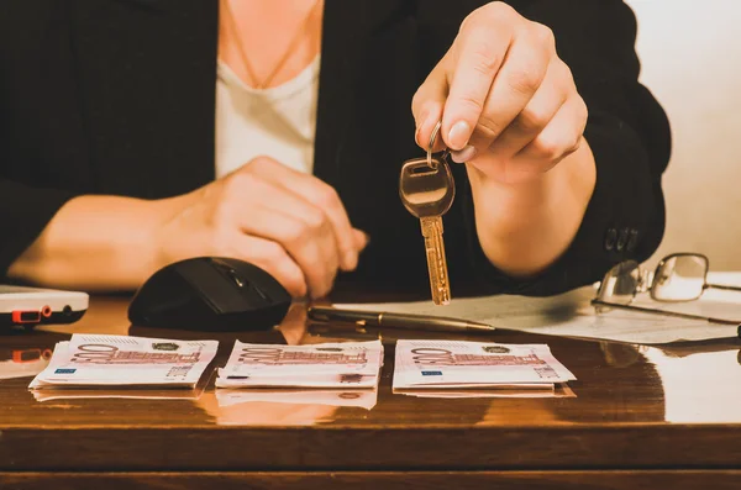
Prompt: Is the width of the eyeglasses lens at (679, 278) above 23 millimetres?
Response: Yes.

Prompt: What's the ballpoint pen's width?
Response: 8 millimetres.

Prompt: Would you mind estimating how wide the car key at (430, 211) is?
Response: 23 millimetres.

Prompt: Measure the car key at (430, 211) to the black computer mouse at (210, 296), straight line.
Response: 172 millimetres.

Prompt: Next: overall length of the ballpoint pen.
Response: 122 millimetres.

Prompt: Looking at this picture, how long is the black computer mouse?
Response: 103 millimetres.

